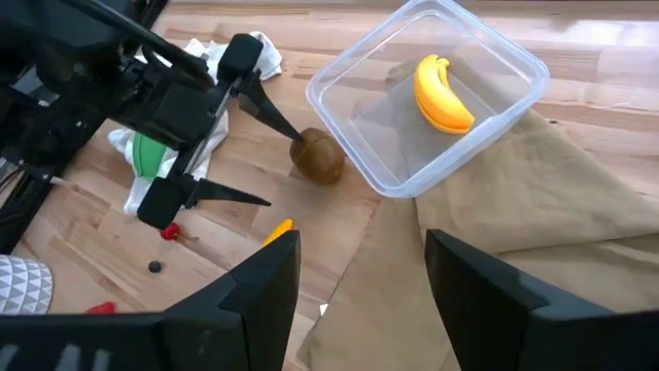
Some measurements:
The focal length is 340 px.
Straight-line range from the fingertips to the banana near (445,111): 25.7 cm.
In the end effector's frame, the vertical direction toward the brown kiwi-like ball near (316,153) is down.
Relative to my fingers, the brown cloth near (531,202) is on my right.
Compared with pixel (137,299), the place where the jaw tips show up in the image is higher.
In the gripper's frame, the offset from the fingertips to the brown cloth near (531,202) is 16.7 cm right, 6.3 cm down and 18.1 cm forward.
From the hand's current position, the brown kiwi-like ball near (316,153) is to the left.
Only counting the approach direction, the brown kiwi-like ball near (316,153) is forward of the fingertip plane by 24.7 cm.
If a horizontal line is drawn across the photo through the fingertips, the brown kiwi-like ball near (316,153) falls above it.
